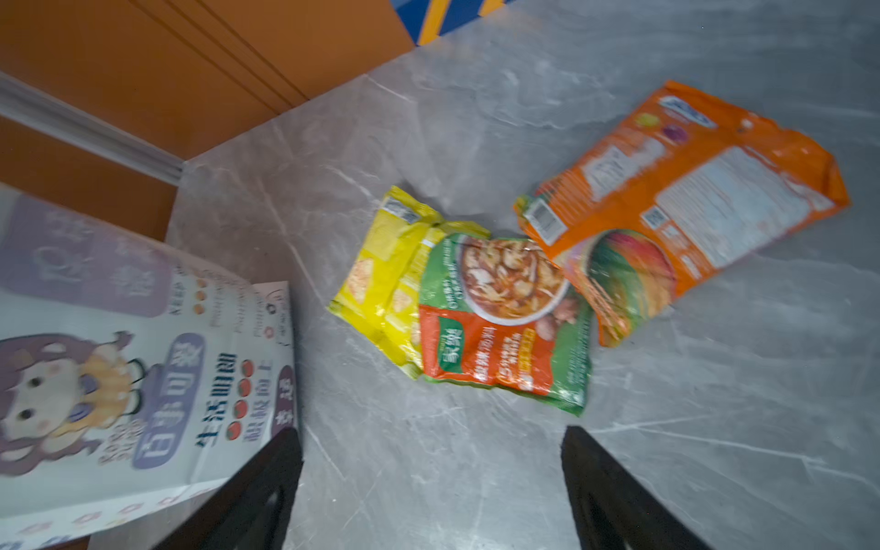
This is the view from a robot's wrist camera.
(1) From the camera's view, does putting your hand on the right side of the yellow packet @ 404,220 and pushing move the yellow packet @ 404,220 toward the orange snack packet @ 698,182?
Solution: No
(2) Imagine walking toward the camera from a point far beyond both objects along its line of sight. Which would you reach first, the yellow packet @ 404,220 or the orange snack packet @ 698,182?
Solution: The yellow packet
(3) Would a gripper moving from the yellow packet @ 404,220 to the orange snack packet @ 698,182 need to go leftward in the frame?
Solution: No
